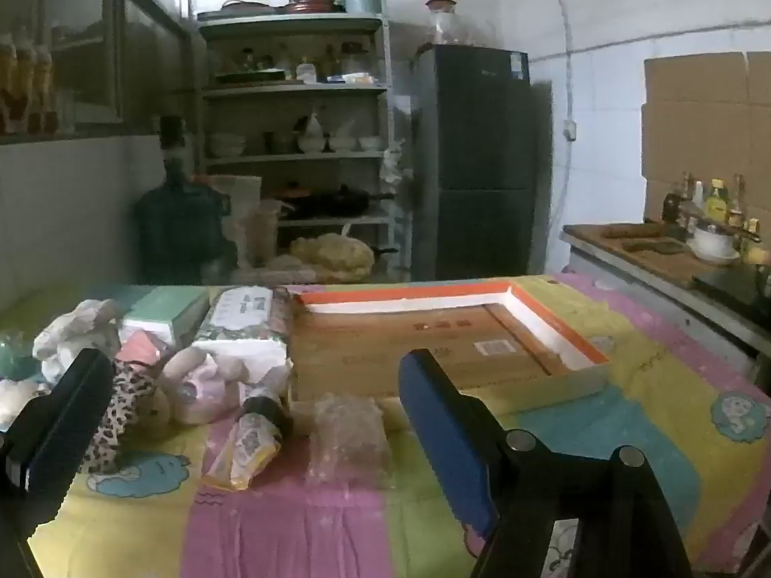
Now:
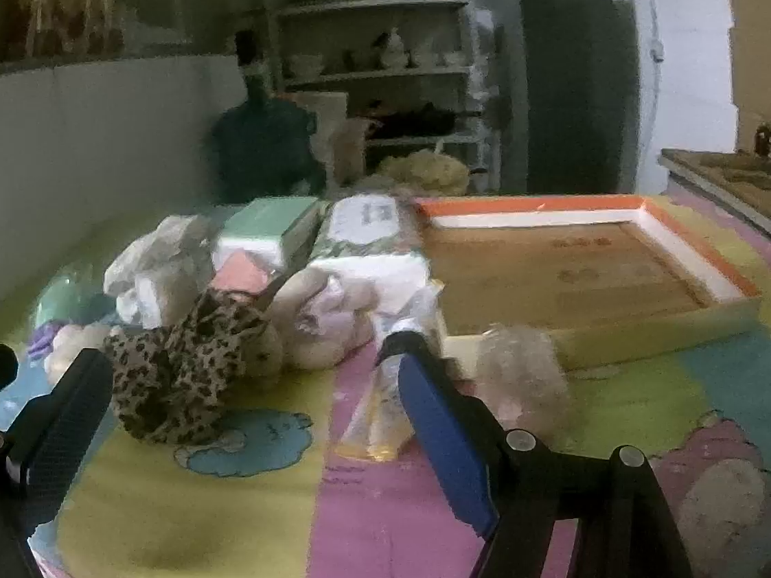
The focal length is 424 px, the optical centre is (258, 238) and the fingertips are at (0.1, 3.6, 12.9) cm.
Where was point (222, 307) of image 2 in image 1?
[122, 373]
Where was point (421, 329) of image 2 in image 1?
[273, 396]
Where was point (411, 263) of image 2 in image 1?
[272, 345]
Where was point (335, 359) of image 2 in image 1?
[210, 417]
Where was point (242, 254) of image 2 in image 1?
[142, 333]
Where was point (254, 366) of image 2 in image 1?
[147, 419]
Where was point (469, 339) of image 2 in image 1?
[309, 404]
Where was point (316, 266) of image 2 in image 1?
[197, 345]
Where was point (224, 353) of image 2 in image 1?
[122, 406]
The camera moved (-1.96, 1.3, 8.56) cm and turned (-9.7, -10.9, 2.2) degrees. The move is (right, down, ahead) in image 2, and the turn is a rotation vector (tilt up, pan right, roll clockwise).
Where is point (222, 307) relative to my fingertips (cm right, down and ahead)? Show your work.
Same point in image 1: (122, 373)
Lens distortion: too large to triangulate
Depth by eye ≈ 24.3 cm
Right of the camera = (x - centre x) × depth / focal length = (222 - 258) × 24.3 / 424 = -2.1 cm
Down from the camera = (y - centre y) × depth / focal length = (307 - 238) × 24.3 / 424 = 4.0 cm
From the fingertips = (right, down, depth) - fingertips = (-2.1, 4.0, 24.3) - (0.1, 3.6, 12.9) = (-2.2, 0.4, 11.4) cm
If I closed now, would that point be between the fingertips? no
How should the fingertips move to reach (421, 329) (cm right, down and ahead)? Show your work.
Same point in image 1: (273, 396)
Lens distortion: too large to triangulate
Depth by eye ≈ 22.1 cm
Right of the camera ≈ 9.2 cm
Down from the camera ≈ 5.1 cm
From the fingertips = (right, down, depth) - fingertips = (9.2, 5.1, 22.1) - (0.1, 3.6, 12.9) = (9.1, 1.5, 9.2) cm
If I closed now, would that point be between the fingertips? no
